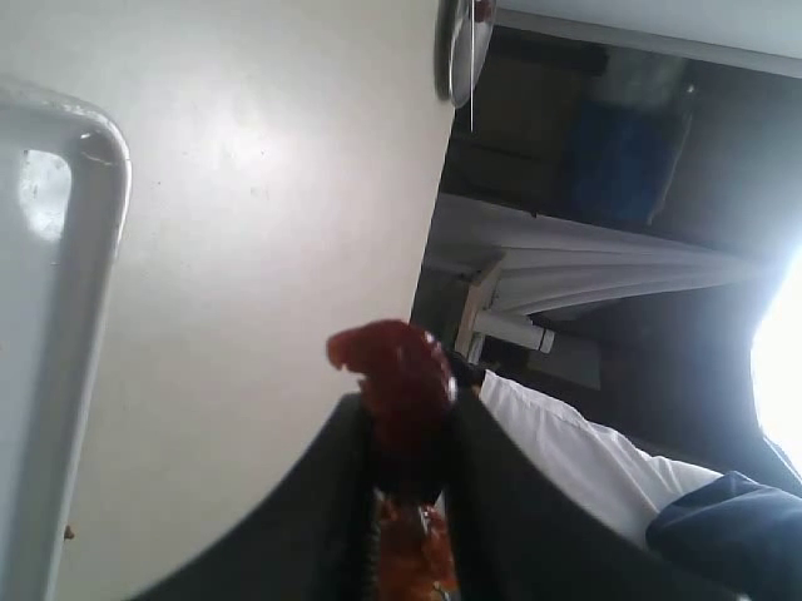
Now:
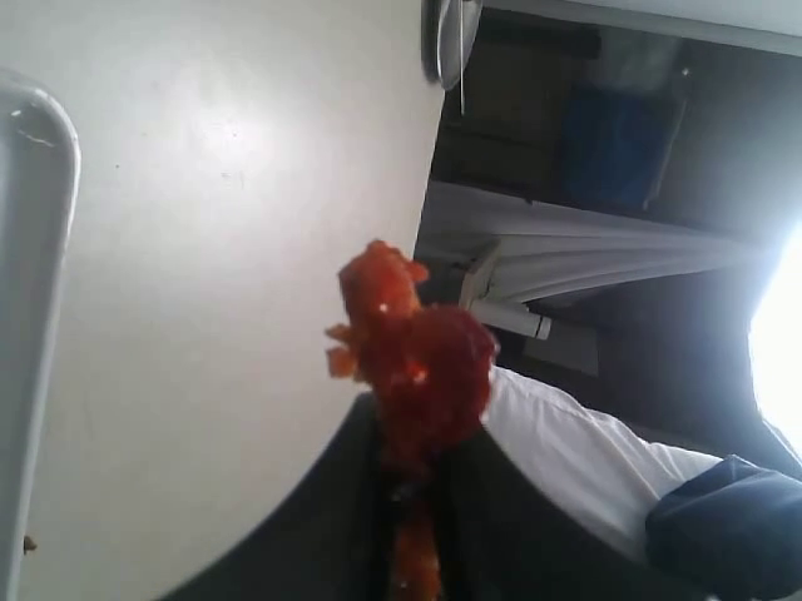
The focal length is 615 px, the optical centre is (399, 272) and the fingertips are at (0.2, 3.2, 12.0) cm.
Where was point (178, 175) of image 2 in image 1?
[211, 191]
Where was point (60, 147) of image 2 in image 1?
[115, 166]
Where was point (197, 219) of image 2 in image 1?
[226, 232]
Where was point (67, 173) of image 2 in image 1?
[119, 190]
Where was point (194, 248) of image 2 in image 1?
[222, 258]
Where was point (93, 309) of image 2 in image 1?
[133, 314]
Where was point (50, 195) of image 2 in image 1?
[105, 210]
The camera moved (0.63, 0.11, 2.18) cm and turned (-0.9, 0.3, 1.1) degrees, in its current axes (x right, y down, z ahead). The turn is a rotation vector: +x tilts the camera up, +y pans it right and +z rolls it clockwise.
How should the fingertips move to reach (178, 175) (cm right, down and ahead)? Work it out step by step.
In image 1: (211, 191)
Lens distortion: small
With the camera's turn undone = (211, 191) rotated by (0.9, -0.3, -1.1) degrees = (205, 185)
Disparity in x = 205 - 178 = 27 px
Pixels from centre = 205 - 399 = -194 px
Depth = (focal length * move right - pixels from centre * move ahead) / disparity = (615 * 0.63 - (-194) * 2.18) / 27 = (387.45 - (-422.92)) / 27 = 810.37 / 27 = 30.0 cm
Right of the camera = (x - centre x) * depth / focal length = (178 - 399) * 30.0 / 615 = -10.8 cm
Down from the camera = (y - centre y) * depth / focal length = (175 - 272) * 30.0 / 615 = -4.7 cm
From the fingertips = (right, down, depth) - fingertips = (-10.8, -4.7, 30.0) - (0.2, 3.2, 12.0) = (-11.0, -7.9, 18.0) cm
Is that point where the fingertips would close? no
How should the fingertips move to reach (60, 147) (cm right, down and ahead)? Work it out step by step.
In image 1: (115, 166)
Lens distortion: small
With the camera's turn undone = (115, 166) rotated by (0.9, -0.3, -1.1) degrees = (108, 161)
Disparity in x = 108 - 60 = 48 px
Pixels from centre = 108 - 399 = -291 px
Depth = (focal length * move right - pixels from centre * move ahead) / disparity = (615 * 0.63 - (-291) * 2.18) / 48 = (387.45 - (-634.38)) / 48 = 1021.83 / 48 = 21.3 cm
Right of the camera ~ -11.6 cm
Down from the camera ~ -4.3 cm
From the fingertips = (right, down, depth) - fingertips = (-11.6, -4.3, 21.3) - (0.2, 3.2, 12.0) = (-11.8, -7.5, 9.3) cm
Is that point where the fingertips would close? no
